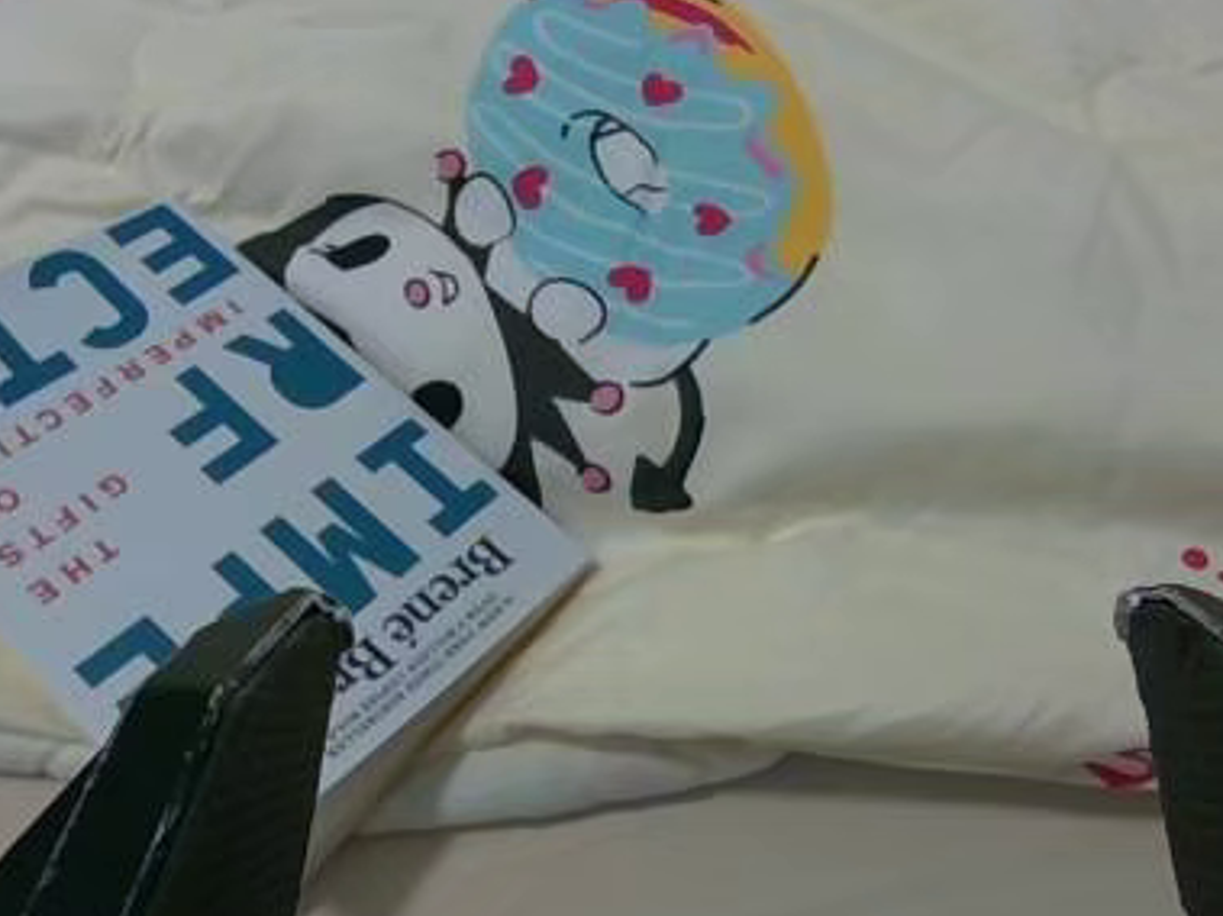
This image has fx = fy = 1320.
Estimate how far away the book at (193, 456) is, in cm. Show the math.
True span ≈ 13.6 cm
Edge pixels: (13, 648), (318, 324)
Apparent span = sqrt((318 - 13)^2 + (648 - 324)^2) = 445 px
Depth = focal length * true span / apparent span = 1320 * 13.6 / 445 = 40.3 cm
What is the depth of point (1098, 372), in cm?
36.5
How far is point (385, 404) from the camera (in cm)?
41.3
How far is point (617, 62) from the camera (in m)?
0.435
